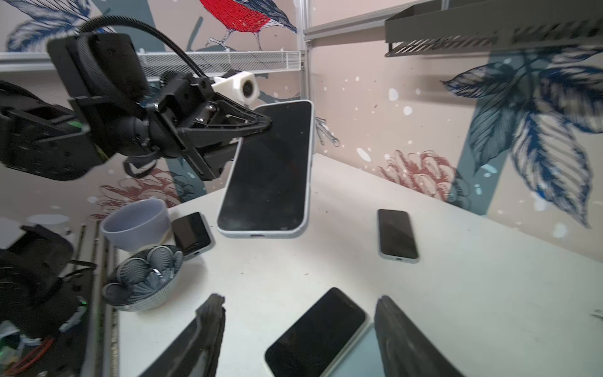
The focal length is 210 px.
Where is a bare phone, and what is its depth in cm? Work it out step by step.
Position in the image: (396, 237)
Endpoints: (379, 237), (413, 235)
Size in the image = sqrt((413 - 379)^2 + (237 - 235)^2) = 34 px
Real size: about 7.1 cm
Depth = focal length * real size / size in the image = 210 * 7.1 / 34 = 43.9 cm
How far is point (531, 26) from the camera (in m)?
0.272
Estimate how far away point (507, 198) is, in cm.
47.3
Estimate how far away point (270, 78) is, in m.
0.758
